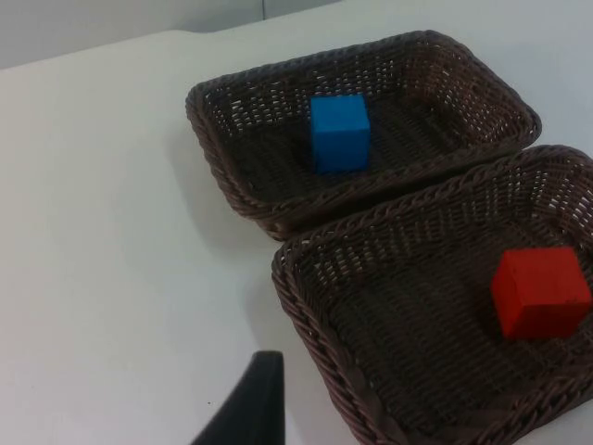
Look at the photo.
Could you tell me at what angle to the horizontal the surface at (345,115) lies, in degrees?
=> 1
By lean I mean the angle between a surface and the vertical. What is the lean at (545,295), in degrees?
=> 87
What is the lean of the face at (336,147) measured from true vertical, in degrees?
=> 1
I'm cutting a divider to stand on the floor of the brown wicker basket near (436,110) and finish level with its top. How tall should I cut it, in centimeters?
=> 5.5
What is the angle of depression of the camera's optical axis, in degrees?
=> 48
